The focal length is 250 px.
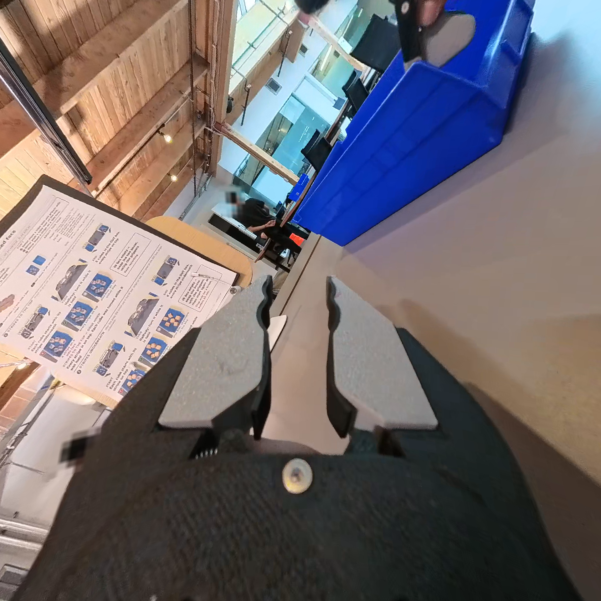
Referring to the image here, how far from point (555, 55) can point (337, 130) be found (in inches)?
151.85

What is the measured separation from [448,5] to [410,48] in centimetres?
13.3

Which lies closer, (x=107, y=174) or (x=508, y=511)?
(x=508, y=511)

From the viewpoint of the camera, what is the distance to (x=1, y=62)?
1.765 m

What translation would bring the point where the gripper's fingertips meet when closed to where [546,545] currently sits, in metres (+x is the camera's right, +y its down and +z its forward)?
(0.044, 0.058, -0.108)

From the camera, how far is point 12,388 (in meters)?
4.130

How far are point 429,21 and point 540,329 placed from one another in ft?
0.931

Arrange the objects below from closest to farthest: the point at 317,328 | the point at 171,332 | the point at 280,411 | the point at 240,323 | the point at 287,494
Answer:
the point at 287,494, the point at 240,323, the point at 280,411, the point at 317,328, the point at 171,332

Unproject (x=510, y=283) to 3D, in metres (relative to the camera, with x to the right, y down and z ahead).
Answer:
(0.120, -0.010, 0.145)

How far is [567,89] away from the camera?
185mm

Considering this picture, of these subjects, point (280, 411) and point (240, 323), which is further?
point (280, 411)

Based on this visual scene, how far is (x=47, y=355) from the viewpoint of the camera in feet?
1.389

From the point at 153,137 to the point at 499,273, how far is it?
6060 millimetres

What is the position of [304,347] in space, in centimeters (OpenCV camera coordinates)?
(0.6, 6.8, 36.7)

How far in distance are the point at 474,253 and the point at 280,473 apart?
19.4 cm

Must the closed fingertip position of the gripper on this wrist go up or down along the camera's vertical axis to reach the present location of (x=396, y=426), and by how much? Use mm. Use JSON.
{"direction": "down", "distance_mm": 46}

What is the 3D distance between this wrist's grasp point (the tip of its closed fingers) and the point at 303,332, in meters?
0.260

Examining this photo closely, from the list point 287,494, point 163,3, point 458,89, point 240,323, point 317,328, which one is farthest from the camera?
point 163,3

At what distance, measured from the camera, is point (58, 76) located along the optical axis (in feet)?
8.298

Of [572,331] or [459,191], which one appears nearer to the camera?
[572,331]

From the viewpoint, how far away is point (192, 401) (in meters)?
0.068

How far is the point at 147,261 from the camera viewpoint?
1.554 ft

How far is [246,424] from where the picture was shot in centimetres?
7.2

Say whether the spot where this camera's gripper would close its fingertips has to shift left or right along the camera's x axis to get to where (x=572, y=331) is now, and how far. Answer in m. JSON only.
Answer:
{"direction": "right", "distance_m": 0.118}

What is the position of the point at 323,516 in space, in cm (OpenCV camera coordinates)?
(0.4, 3.8, 4.5)

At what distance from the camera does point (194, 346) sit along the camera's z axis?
0.085 metres

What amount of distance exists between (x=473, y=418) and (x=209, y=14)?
6032 mm
